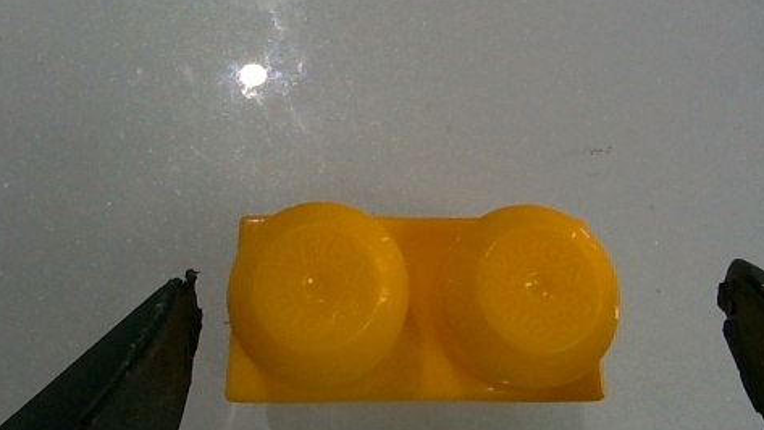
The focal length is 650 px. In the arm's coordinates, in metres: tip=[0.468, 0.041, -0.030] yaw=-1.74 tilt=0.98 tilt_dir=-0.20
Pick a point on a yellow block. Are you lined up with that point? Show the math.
Yellow block: pixel (422, 304)
Where the gripper would land, going straight down: (441, 268)
Error right in the picture ~ -0.003 m
Error up in the picture ~ -0.006 m
Picture right, in the arm's axes = (cos(yaw), sin(yaw)) = (cos(-1.74), sin(-1.74)) = (-0.168, -0.986)
Picture up, in the arm's axes = (-sin(yaw), cos(yaw)) = (0.986, -0.168)
Move = error right * picture right + error up * picture up = -0.003 * (-0.168, -0.986) + (-0.006) * (0.986, -0.168) = (-0.005, 0.004) m
Goal = tip + move = (0.468, 0.041) + (-0.005, 0.004) = (0.463, 0.045) m
Length of the move = sqrt((-0.005)**2 + 0.004**2) = 0.006 m
Lined up (within 0.02 m)? 0.006 < 0.02, so yes
